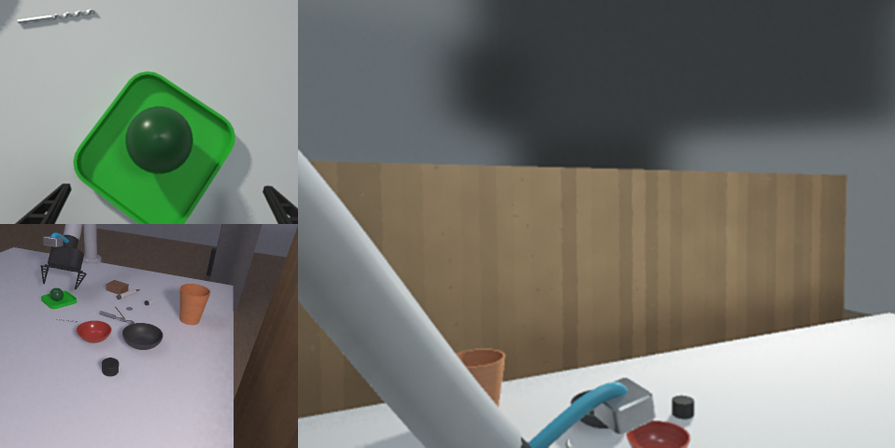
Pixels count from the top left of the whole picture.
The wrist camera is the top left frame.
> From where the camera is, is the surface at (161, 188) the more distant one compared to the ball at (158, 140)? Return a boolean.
True
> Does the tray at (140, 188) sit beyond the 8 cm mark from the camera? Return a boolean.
True
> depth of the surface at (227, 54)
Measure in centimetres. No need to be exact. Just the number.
18
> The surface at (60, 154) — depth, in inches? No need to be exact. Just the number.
7
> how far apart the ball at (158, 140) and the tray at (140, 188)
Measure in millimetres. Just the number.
54
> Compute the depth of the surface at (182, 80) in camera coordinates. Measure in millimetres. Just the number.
181
